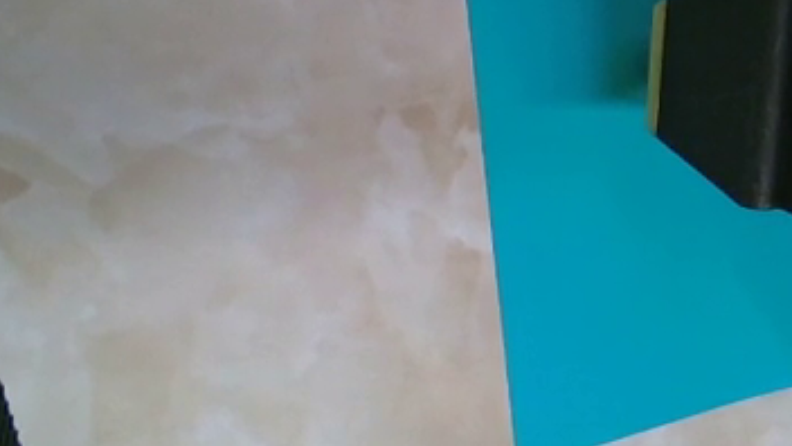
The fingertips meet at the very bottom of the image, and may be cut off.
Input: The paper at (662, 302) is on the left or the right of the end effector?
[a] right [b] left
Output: [a] right
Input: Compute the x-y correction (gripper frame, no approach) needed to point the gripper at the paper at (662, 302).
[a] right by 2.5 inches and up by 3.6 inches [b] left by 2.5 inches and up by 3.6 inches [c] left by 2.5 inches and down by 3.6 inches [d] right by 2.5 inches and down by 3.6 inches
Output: [d] right by 2.5 inches and down by 3.6 inches
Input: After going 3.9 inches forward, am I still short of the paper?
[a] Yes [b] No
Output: [a] Yes
